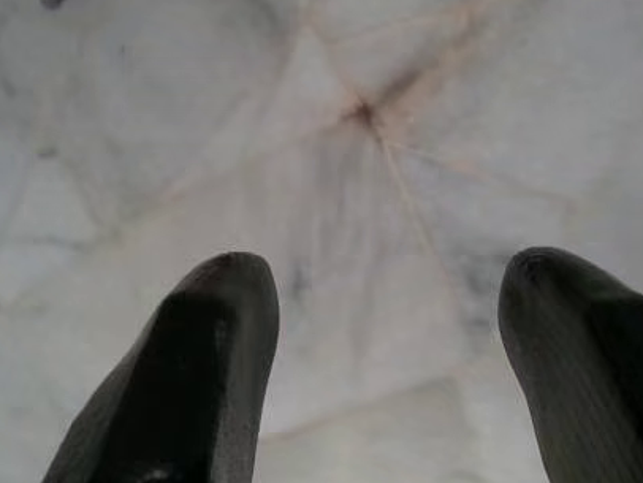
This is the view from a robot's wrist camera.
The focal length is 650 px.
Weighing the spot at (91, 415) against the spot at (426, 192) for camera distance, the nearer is the spot at (91, 415).
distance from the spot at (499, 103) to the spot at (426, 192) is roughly 13.0 centimetres
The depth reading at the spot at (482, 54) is 74.1 centimetres.
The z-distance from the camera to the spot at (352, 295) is 75.9 centimetres.
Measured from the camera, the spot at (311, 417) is 76.2 centimetres away.
